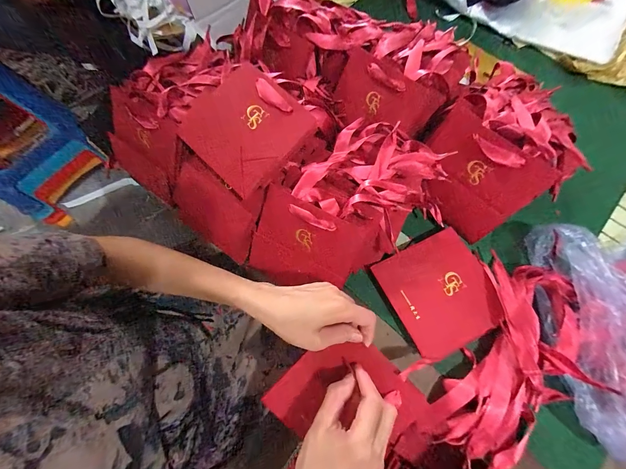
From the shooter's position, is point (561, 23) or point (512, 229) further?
point (561, 23)

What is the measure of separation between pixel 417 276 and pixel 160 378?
0.400 m

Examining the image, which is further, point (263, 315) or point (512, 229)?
point (512, 229)

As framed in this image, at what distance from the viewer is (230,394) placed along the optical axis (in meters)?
0.437

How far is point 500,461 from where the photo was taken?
1.015 feet

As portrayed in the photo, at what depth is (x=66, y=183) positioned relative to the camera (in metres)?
0.884

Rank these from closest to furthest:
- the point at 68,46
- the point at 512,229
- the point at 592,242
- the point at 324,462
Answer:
the point at 324,462 < the point at 592,242 < the point at 512,229 < the point at 68,46

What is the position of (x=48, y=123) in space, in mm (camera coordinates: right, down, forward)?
(-753, -316, 760)

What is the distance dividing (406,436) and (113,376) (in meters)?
0.537

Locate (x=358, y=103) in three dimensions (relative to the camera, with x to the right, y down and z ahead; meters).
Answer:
(0.071, -0.207, 0.420)

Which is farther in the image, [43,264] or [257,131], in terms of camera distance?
[257,131]

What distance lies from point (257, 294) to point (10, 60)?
0.863m

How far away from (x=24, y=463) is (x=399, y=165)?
447 millimetres

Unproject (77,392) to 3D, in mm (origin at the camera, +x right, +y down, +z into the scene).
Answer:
(-218, 146, 247)

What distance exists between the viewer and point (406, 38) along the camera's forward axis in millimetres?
406

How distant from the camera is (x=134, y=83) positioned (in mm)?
392

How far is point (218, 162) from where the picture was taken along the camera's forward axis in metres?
0.369

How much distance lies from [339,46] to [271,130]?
0.625 ft

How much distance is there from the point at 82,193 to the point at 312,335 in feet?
3.598

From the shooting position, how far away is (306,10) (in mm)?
395

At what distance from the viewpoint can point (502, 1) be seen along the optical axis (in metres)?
0.542

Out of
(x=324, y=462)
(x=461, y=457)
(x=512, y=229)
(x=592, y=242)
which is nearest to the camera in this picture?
(x=324, y=462)

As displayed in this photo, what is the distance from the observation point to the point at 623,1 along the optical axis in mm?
539
